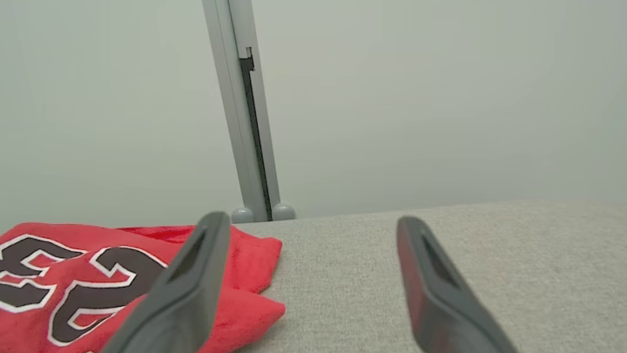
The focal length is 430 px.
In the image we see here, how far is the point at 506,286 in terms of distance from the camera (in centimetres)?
29.4

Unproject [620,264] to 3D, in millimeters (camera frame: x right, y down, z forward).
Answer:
(228, 65, 305)

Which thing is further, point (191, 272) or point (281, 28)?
point (281, 28)

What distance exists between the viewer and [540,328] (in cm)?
25.3

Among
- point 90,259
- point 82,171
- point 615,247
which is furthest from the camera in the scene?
point 82,171

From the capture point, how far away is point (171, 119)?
0.681 m

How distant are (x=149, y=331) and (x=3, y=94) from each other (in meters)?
0.771

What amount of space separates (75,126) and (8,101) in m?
0.109

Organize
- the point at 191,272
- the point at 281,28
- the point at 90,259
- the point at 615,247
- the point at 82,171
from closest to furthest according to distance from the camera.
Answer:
the point at 191,272, the point at 90,259, the point at 615,247, the point at 281,28, the point at 82,171

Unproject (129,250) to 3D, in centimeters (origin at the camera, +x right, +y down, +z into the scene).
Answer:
(-11.7, 4.7, 26.8)

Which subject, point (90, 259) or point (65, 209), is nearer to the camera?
point (90, 259)

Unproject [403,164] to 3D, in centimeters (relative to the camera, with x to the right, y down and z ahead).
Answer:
(14.8, -2.0, 70.3)

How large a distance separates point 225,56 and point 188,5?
8.3 centimetres

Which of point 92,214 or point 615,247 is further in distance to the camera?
point 92,214

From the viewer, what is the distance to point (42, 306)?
0.206 meters

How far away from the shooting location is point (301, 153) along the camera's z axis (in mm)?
702

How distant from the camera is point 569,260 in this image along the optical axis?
1.038ft

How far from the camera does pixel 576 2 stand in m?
0.599

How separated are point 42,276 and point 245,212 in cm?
50.6

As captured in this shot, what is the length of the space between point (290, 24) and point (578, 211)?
0.444 metres

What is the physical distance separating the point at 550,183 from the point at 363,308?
560 millimetres

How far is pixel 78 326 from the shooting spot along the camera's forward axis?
0.689 feet

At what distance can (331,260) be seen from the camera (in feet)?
1.145
